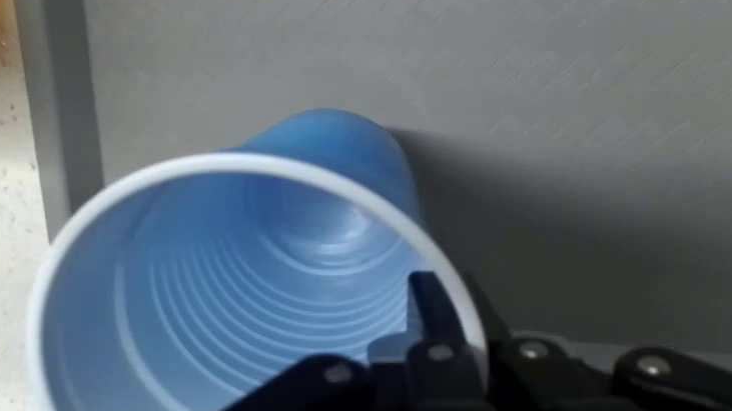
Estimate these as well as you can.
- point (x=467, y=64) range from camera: 26.1 cm
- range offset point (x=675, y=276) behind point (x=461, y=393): 16.5 cm
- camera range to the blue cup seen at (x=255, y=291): 22.4 cm
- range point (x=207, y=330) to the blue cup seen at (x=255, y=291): 2.6 cm
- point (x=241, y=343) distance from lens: 20.7 cm
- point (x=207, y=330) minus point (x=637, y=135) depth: -6.0 cm
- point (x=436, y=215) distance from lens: 28.0 cm
